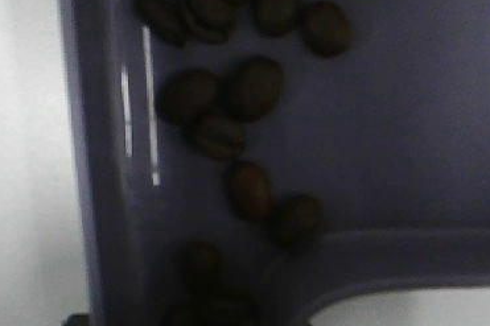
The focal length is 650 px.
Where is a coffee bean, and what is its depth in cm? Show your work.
Position in the image: (252, 89)
Opposite edges: (235, 118), (273, 61)
Size in pixels = √((273 − 235)² + (118 − 61)²) = 69 px
True size ≈ 1.1 cm
Distance from the camera = focal length × true size ÷ size in pixels = 650 × 1.1 ÷ 69 = 10.4 cm
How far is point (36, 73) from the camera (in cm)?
11.7
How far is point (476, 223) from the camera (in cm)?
12.0
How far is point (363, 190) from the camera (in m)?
0.12
